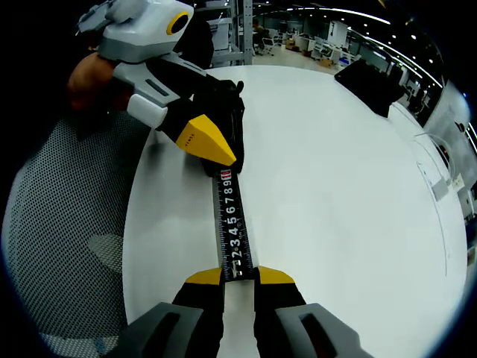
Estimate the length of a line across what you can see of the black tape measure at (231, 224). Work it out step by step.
True size: about 2.2 cm
Edge pixels: (217, 227), (244, 223)
Size in the image = sqrt((244 - 217)^2 + (227 - 223)^2) = 27 px
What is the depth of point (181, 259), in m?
0.128
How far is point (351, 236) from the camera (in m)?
0.130
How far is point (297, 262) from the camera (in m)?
0.124
